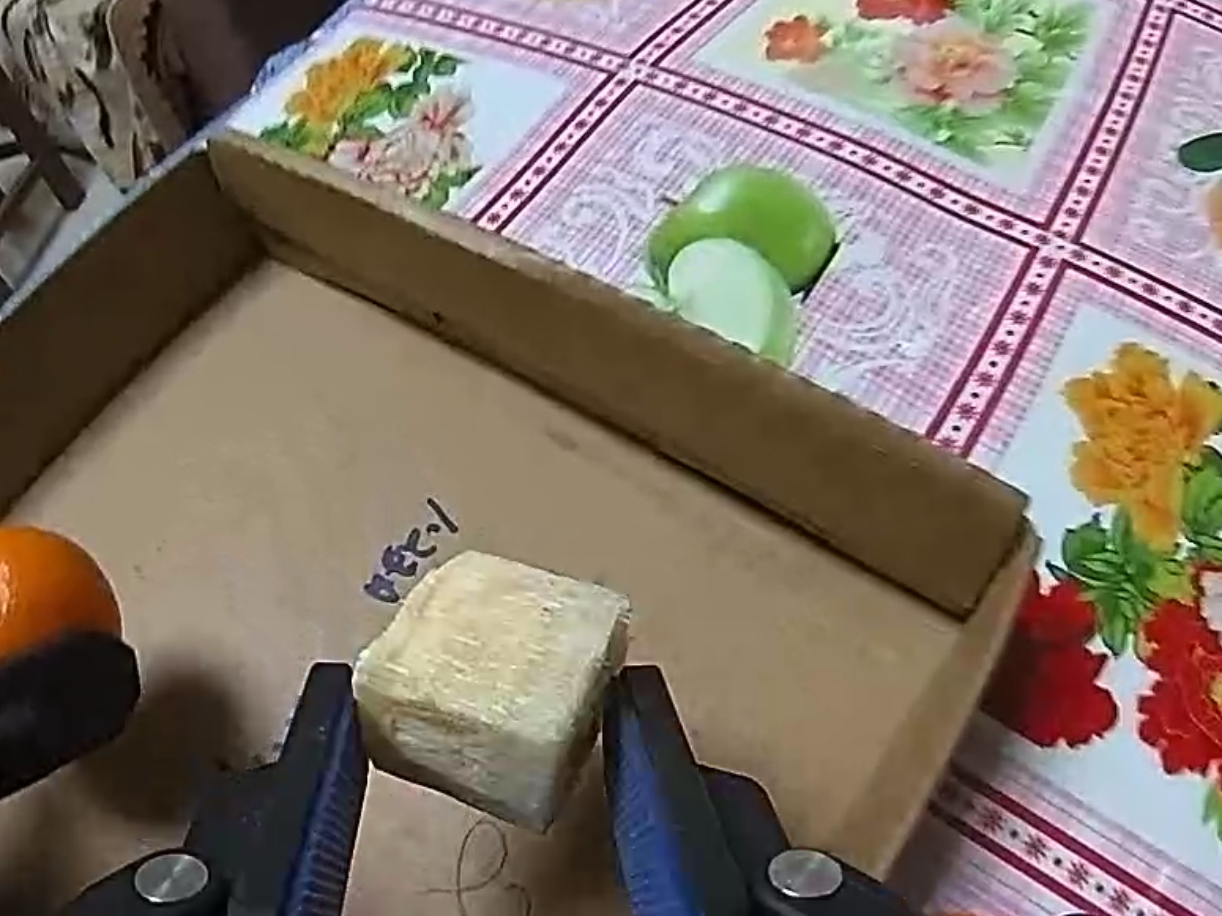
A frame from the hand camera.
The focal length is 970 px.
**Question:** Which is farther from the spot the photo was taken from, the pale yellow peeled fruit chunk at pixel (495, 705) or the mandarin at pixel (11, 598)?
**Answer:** Given the pale yellow peeled fruit chunk at pixel (495, 705) and the mandarin at pixel (11, 598), the farther one from the lens is the mandarin.

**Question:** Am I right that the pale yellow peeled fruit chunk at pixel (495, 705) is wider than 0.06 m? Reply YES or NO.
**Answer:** NO

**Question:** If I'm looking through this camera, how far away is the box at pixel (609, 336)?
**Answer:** The range from the camera to the box at pixel (609, 336) is 17.2 cm.

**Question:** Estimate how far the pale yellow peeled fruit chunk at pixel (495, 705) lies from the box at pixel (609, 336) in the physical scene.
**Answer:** Taking depth into account, the box at pixel (609, 336) and the pale yellow peeled fruit chunk at pixel (495, 705) are 8.5 cm apart.

